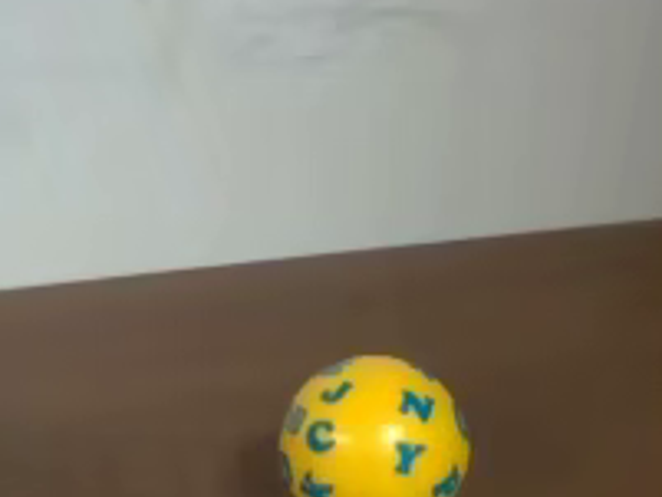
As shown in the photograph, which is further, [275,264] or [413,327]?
[275,264]

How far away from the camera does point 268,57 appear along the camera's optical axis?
0.590 m

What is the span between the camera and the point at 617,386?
1.586 ft

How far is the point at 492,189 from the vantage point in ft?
2.094

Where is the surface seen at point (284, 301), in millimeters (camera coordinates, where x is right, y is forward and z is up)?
(-26, 581, -29)

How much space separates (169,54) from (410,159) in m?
0.148

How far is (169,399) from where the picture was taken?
49.0 cm

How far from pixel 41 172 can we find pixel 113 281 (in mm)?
76

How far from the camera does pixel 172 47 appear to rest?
0.580 metres

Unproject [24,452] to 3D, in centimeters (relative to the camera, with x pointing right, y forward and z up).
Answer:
(-13.4, 45.2, -8.9)

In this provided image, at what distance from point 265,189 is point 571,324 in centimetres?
18.8

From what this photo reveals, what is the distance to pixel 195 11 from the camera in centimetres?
57.5

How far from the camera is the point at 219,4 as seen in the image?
57.5cm

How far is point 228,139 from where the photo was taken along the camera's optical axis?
1.979 ft

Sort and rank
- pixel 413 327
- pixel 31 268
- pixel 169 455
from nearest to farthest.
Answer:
pixel 169 455
pixel 413 327
pixel 31 268

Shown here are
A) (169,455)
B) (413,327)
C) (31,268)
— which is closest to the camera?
(169,455)

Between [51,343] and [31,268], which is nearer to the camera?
[51,343]

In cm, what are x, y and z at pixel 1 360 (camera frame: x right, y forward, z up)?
(-16.9, 53.3, -5.7)

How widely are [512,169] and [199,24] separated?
0.644 feet

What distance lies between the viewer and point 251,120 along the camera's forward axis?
23.66 inches

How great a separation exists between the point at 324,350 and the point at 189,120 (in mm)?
158

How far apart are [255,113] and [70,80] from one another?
102 millimetres

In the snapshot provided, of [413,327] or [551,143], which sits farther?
[551,143]
